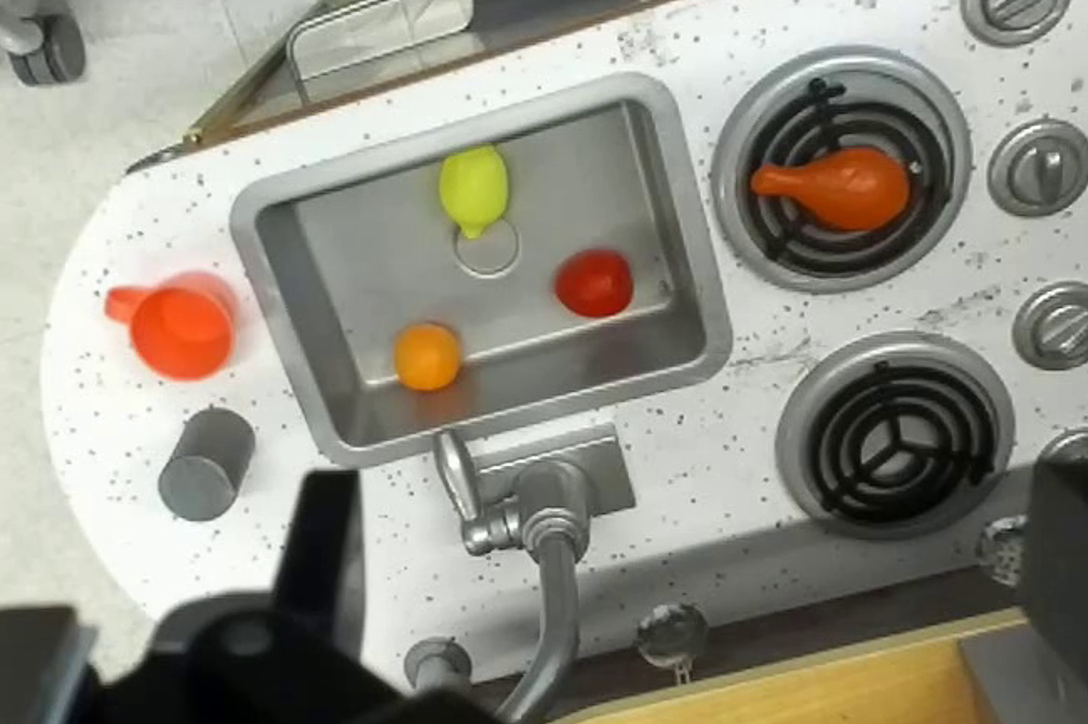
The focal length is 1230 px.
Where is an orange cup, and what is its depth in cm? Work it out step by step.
Location: (178, 314)
Edges: (132, 339), (233, 317)
Span in pixels = √((233 - 132)² + (339 - 317)²) = 103 px
Actual span ≈ 5.5 cm
Depth = focal length × actual span / span in pixels = 1230 × 5.5 / 103 = 65.7 cm
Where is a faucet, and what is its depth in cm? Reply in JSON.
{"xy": [535, 523], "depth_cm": 66.7}
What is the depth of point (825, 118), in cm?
63.0
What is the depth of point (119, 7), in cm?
118.7
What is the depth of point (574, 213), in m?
0.737
